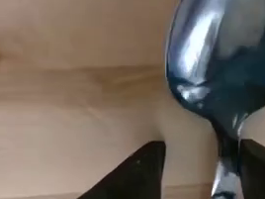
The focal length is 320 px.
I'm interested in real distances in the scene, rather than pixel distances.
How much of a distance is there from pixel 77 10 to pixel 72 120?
3.4 cm

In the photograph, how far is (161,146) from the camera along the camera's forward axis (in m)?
0.099

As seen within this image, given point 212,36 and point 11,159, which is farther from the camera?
point 11,159

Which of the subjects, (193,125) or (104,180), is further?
(193,125)

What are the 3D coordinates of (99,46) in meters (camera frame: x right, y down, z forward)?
(-0.009, -0.015, 0.090)

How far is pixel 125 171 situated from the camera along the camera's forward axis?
80 millimetres

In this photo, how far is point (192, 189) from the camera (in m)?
0.116

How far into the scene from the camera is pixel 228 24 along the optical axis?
8.4cm

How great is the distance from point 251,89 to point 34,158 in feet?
0.241

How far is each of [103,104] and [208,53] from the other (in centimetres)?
3.5

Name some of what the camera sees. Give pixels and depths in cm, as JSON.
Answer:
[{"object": "spoon", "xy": [254, 8], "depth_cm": 8.2}]

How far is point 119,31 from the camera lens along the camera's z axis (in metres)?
0.088

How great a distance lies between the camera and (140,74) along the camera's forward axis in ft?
0.309

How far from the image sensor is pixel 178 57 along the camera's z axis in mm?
89

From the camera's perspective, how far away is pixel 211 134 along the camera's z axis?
104 millimetres

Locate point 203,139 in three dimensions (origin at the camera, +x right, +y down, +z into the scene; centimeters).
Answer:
(2.4, 1.4, 10.6)
